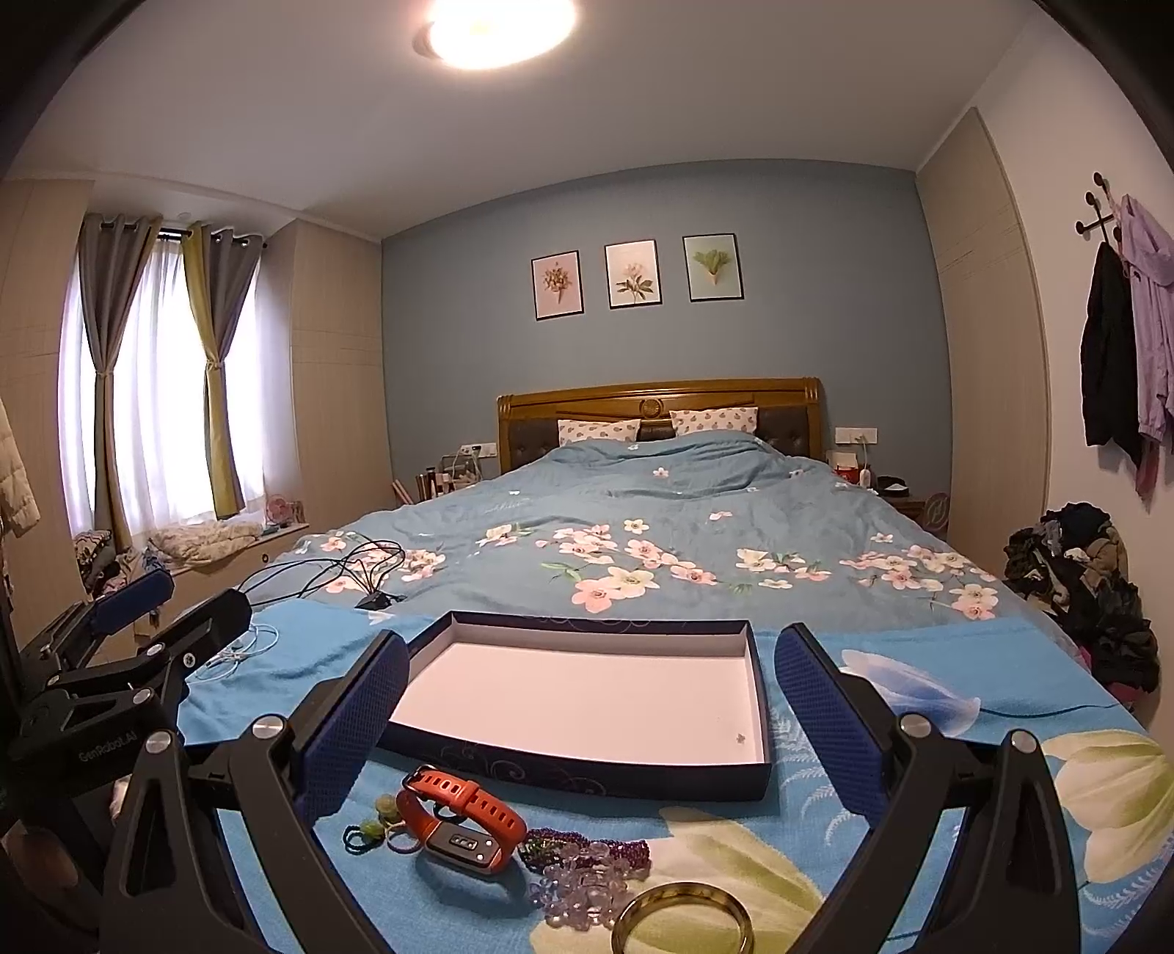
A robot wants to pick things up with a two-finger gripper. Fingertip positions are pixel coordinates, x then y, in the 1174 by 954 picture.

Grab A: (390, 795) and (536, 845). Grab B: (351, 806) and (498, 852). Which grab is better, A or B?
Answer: A

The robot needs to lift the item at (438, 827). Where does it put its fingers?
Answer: [[429, 867], [484, 780]]

